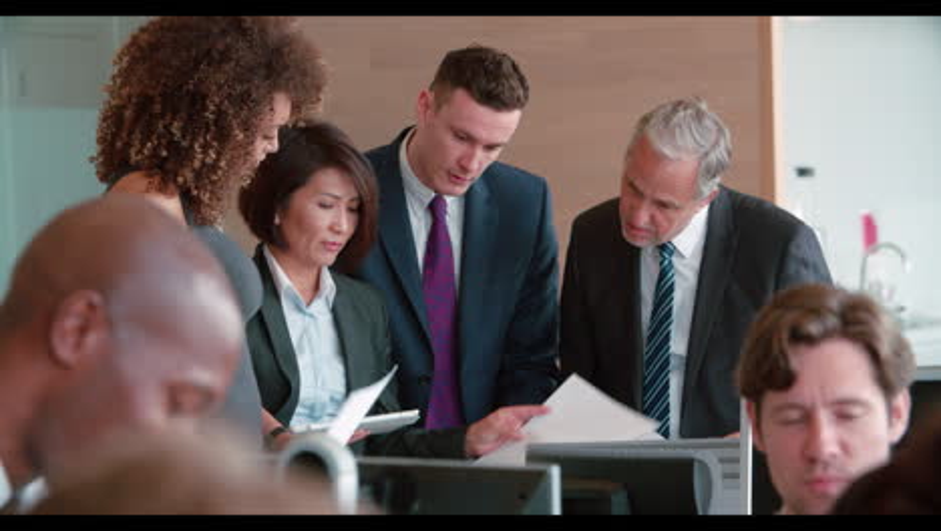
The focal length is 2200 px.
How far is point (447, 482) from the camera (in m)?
2.259
